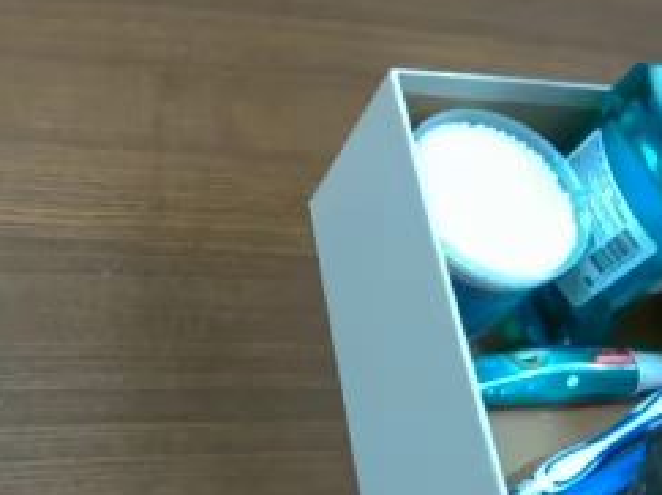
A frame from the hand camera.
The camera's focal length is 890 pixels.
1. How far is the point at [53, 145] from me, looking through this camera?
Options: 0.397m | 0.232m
0.397m
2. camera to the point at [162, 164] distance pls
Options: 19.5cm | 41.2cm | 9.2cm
41.2cm
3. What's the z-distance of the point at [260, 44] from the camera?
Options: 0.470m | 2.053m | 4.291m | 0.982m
0.470m
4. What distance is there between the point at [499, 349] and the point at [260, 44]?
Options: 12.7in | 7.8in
7.8in
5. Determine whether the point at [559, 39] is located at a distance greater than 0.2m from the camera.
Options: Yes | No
Yes
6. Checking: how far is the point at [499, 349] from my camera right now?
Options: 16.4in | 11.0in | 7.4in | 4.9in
16.4in
